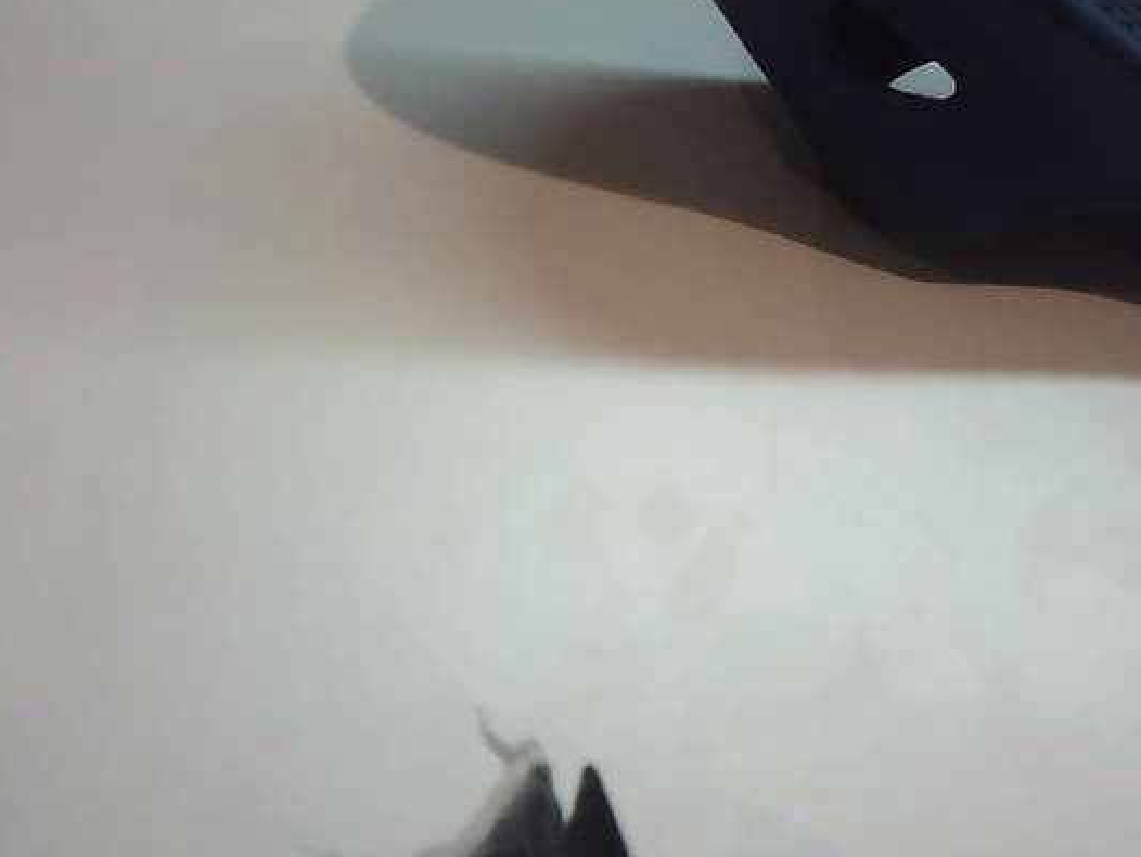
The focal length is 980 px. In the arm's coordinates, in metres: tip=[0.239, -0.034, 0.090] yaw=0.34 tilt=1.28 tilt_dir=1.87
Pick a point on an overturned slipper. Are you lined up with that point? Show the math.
Overturned slipper: pixel (1050, 81)
Where the gripper would land if it went straight down: below the image
Gap right in the image ≈ 0.095 m
Gap up in the image ≈ 0.169 m
Image right, in the arm's axes = (cos(yaw), sin(yaw)) = (cos(0.34), sin(0.34)) = (0.943, 0.333)
Image up, in the arm's axes = (-sin(yaw), cos(yaw)) = (-0.333, 0.943)
Move = gap right × image right + gap up × image up = 0.095 × (0.943, 0.333) + 0.169 × (-0.333, 0.943) = (0.033, 0.191) m
Target = tip + move = (0.239, -0.034) + (0.033, 0.191) = (0.272, 0.157) m
Length of the move = √(0.033² + 0.191²) = 0.194 m
Lined up (within 0.02 m)? 0.194 ≥ 0.02, so no
